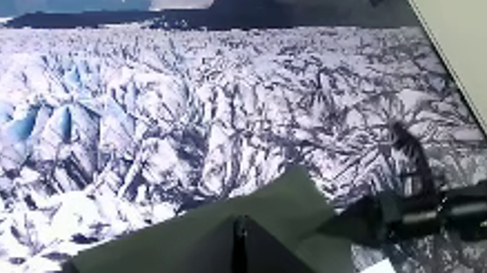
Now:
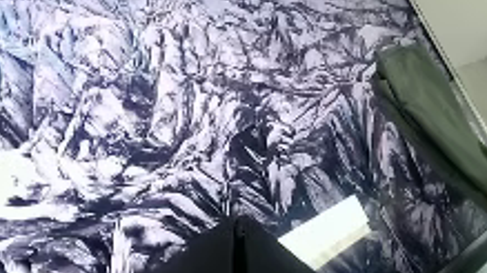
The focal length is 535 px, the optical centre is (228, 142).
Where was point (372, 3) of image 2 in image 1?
[411, 68]
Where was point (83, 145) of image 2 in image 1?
[140, 190]
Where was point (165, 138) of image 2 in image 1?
[214, 187]
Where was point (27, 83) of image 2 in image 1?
[94, 130]
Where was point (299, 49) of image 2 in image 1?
[340, 110]
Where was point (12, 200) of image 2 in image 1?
[75, 237]
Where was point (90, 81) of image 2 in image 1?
[149, 131]
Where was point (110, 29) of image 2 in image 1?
[168, 85]
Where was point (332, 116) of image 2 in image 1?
[372, 175]
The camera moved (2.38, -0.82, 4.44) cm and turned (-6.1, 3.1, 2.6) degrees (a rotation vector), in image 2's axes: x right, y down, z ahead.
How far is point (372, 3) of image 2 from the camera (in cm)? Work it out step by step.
In image 1: (411, 68)
Lens distortion: small
Corrected for the turn = (411, 68) rotated by (6.1, -3.1, -2.6) degrees = (378, 3)
Shift in x = 378 − 372 = 6 px, too small to triangulate
Depth by eye ≈ 101.1 cm
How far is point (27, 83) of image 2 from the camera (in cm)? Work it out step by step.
In image 1: (94, 130)
Lens distortion: small
Corrected for the turn = (94, 130) rotated by (6.1, -3.1, -2.6) degrees = (60, 79)
Shift in x = 60 − 27 = 33 px
Pixels from centre = 60 − 228 = -168 px
Depth = (focal length × move right − pixels from centre × move ahead) ÷ shift = (535 × 2.38 − (-168) × 4.44) ÷ 33 = (1273.3 − (-745.92)) ÷ 33 = 2019.22 ÷ 33 = 61.2 cm
